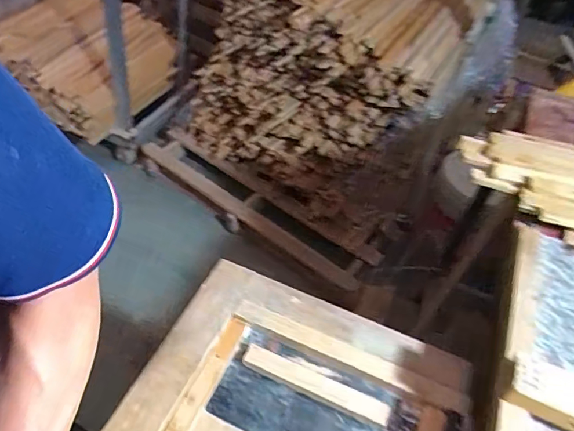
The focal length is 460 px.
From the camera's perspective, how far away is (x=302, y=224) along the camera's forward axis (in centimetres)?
189.3

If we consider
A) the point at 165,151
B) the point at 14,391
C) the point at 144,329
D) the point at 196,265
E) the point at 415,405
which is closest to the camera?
the point at 14,391

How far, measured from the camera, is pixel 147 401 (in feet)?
1.88

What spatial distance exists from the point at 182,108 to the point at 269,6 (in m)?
0.69

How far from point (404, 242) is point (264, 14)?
92.0 cm

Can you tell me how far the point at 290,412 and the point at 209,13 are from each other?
1849mm

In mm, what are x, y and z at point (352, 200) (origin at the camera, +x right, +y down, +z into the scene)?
(233, -48, 1728)

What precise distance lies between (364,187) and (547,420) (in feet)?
3.87

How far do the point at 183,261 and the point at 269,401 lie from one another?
1.30 metres

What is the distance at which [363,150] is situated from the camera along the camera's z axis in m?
1.60

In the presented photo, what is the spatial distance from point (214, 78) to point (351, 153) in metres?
0.63

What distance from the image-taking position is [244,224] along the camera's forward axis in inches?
71.45

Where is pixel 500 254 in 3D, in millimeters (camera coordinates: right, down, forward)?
(626, 122, 1425)

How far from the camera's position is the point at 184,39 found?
7.421 ft

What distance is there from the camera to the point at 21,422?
0.30m

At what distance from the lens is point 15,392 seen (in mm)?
298

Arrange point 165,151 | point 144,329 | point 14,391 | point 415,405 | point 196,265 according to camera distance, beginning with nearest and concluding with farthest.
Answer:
point 14,391 → point 415,405 → point 144,329 → point 196,265 → point 165,151

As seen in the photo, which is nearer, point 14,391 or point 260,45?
point 14,391

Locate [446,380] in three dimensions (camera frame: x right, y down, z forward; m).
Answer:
(0.222, 0.233, 0.651)

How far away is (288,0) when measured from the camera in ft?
4.81

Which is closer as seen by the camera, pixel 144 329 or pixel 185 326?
pixel 185 326

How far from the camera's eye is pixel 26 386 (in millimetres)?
301

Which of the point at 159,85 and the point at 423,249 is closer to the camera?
the point at 423,249
